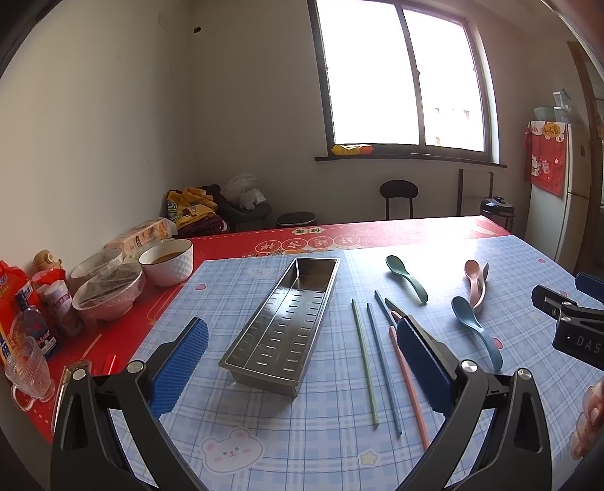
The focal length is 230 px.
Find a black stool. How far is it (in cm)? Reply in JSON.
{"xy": [301, 219], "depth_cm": 132.2}
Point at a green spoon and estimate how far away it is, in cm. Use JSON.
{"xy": [395, 264], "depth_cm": 45.0}
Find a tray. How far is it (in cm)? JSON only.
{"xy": [269, 355], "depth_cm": 29.2}
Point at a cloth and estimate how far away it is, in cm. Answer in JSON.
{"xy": [196, 205], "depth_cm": 99.7}
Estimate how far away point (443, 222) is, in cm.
68.8
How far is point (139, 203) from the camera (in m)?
0.817
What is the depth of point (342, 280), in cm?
45.0
